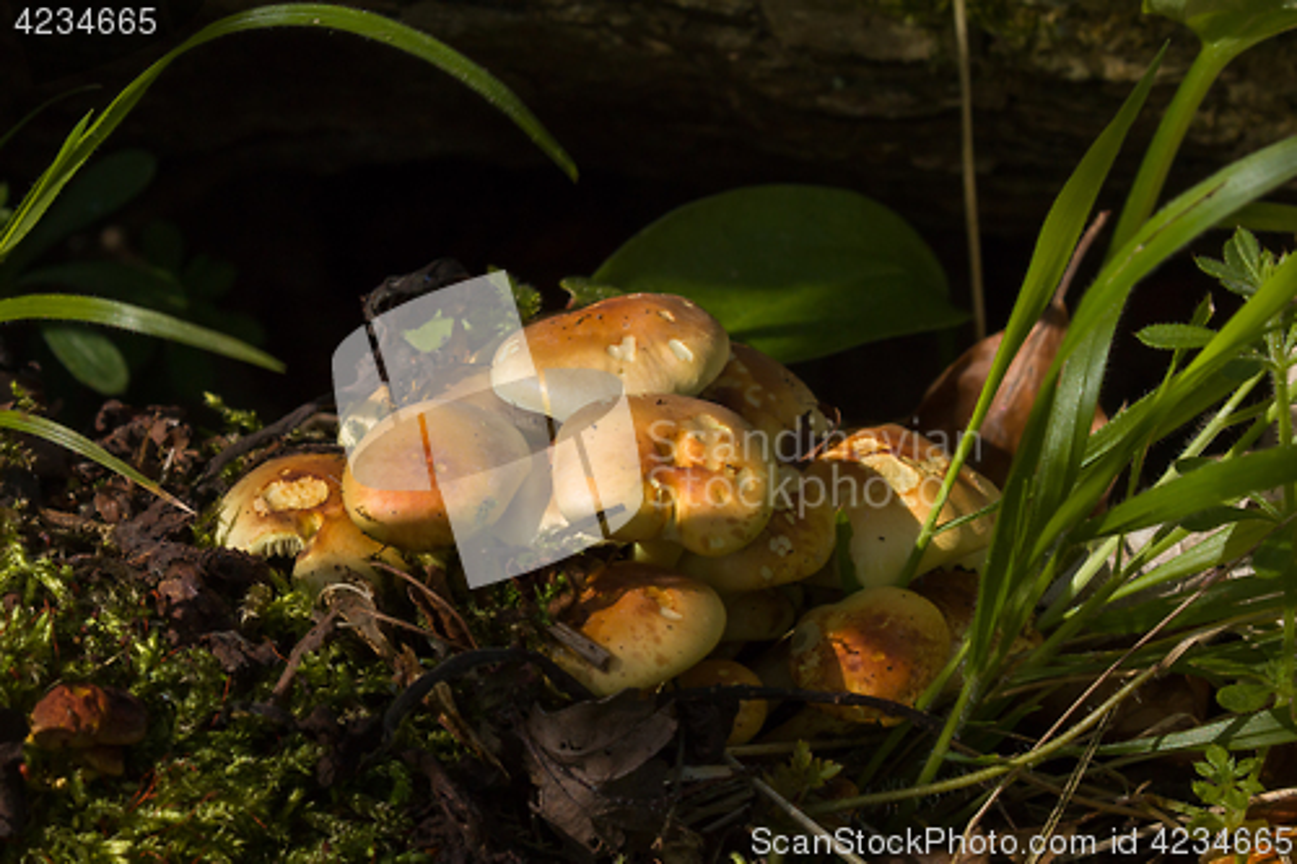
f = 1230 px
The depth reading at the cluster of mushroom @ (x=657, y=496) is 19.4 centimetres.
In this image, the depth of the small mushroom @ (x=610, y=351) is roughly 21.0 centimetres.
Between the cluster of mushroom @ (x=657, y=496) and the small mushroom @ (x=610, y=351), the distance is 3.0 centimetres.
